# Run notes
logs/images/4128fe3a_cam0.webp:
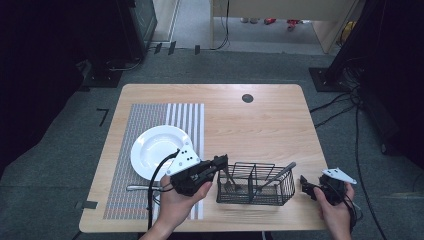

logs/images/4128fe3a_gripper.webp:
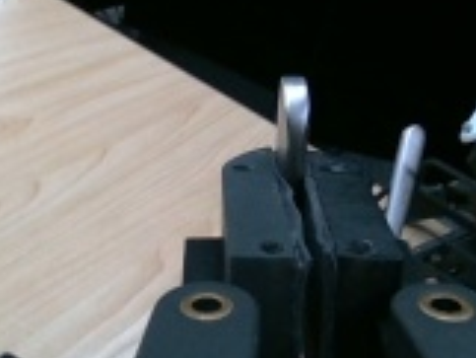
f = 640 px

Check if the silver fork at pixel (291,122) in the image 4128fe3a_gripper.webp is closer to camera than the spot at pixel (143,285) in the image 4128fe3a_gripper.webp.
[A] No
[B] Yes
B

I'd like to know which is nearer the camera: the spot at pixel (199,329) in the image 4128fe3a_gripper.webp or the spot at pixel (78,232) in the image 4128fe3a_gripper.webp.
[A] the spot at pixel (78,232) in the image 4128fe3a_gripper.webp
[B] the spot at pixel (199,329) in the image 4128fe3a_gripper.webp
B

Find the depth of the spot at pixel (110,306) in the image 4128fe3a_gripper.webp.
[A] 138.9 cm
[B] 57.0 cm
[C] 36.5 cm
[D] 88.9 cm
C

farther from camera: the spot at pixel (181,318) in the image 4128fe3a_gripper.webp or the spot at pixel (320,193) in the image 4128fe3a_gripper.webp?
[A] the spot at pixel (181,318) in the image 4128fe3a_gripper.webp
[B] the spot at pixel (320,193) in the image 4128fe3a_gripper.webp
B

